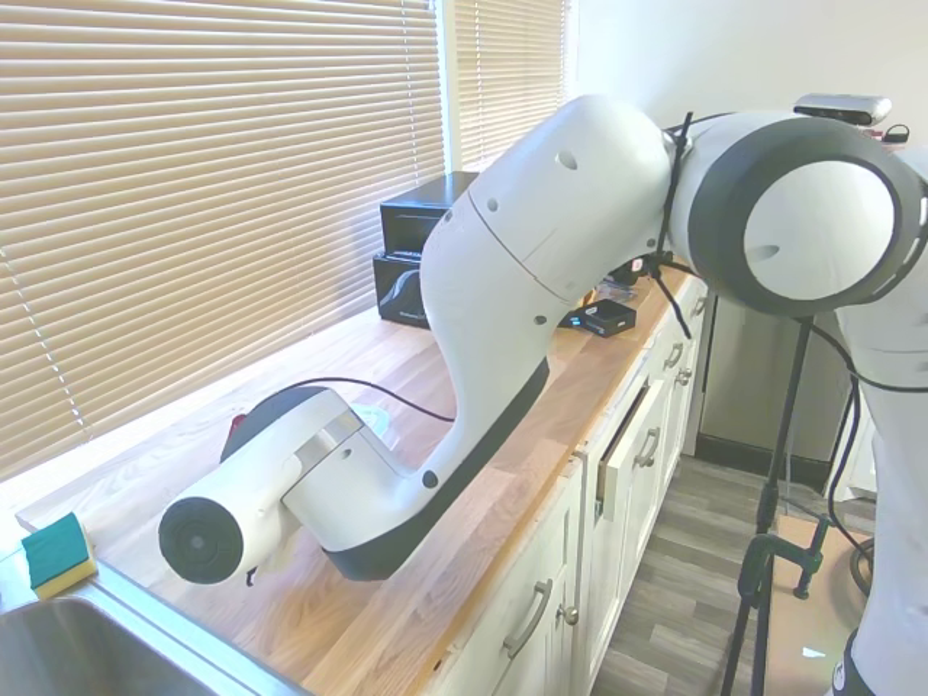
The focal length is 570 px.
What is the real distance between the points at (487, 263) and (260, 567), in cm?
44.0
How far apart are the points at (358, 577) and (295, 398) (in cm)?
15.5
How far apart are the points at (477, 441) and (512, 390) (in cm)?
4.9
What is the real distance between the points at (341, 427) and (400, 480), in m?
0.067
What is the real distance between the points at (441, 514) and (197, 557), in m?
0.184
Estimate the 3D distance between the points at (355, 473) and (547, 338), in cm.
19.3
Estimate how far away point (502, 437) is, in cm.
40.9
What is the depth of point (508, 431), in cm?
40.8
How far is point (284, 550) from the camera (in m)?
0.647
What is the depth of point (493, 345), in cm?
37.3
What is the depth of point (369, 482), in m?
0.465
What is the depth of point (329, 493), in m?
0.457
